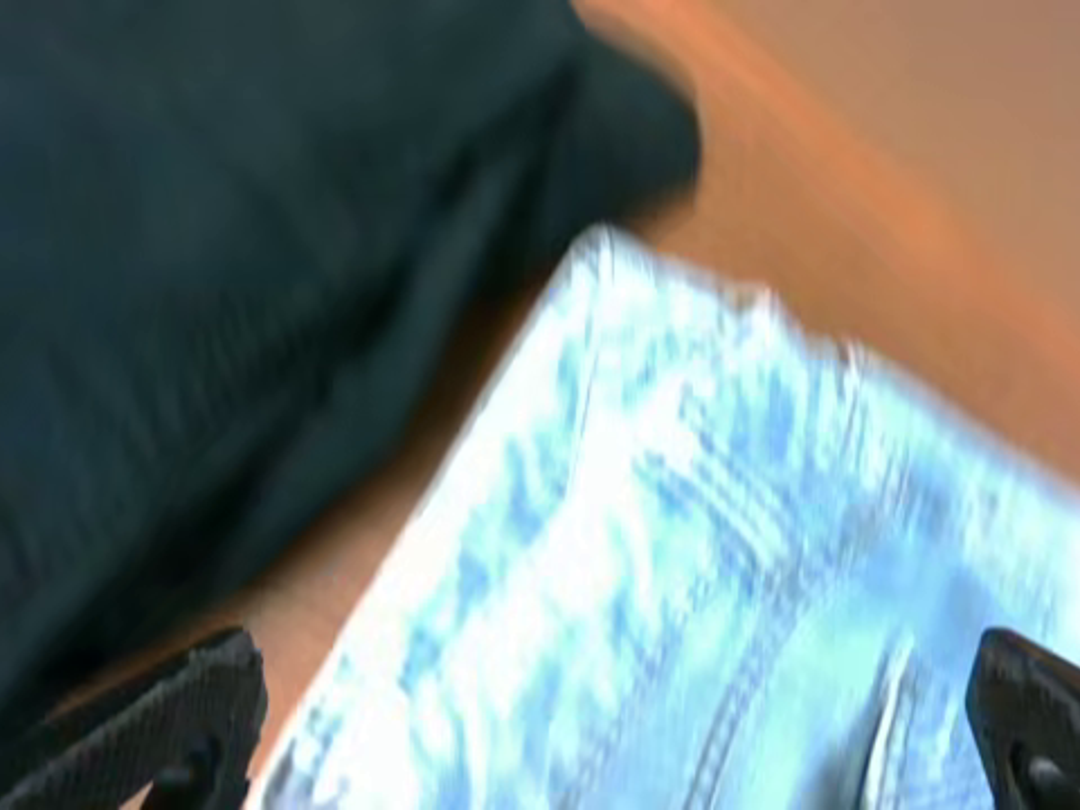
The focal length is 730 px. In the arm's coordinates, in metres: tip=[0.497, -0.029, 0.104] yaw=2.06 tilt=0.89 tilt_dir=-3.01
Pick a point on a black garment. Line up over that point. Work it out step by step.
Black garment: pixel (228, 183)
Spot straight below the gripper: (445, 671)
Gap right in the picture ≈ -0.066 m
Gap up in the picture ≈ 0.095 m
Picture right, in the arm's axes = (cos(yaw), sin(yaw)) = (cos(2.06), sin(2.06)) = (-0.470, 0.883)
Picture up, in the arm's axes = (-sin(yaw), cos(yaw)) = (-0.883, -0.470)
Move = gap right * picture right + gap up * picture up = -0.066 * (-0.470, 0.883) + 0.095 * (-0.883, -0.470) = (-0.053, -0.103) m
Target = tip + move = (0.497, -0.029) + (-0.053, -0.103) = (0.444, -0.132) m
Length of the move = sqrt((-0.053)^2 + (-0.103)^2) = 0.116 m
Lined up before the move (within 0.02 m)? 0.116 >= 0.02, so no
